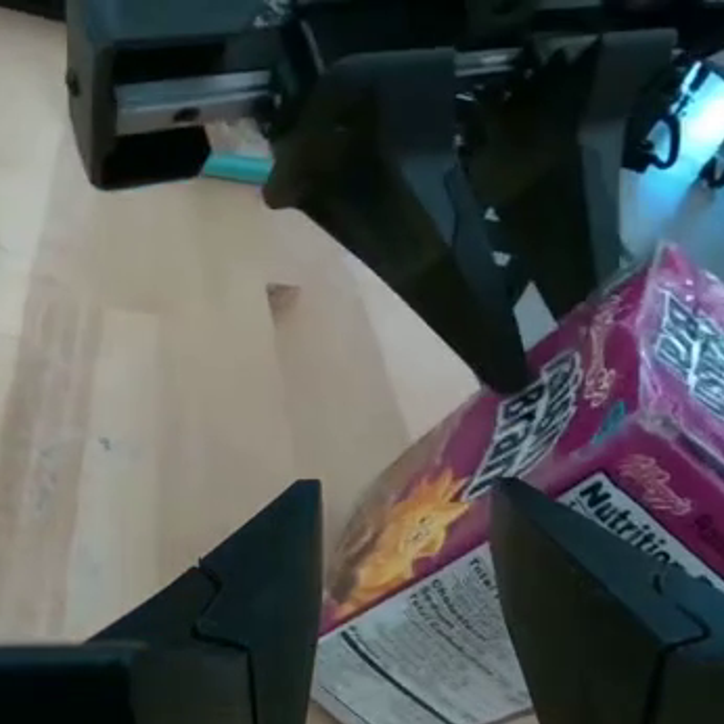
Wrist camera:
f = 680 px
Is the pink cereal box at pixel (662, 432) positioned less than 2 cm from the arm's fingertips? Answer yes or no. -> no
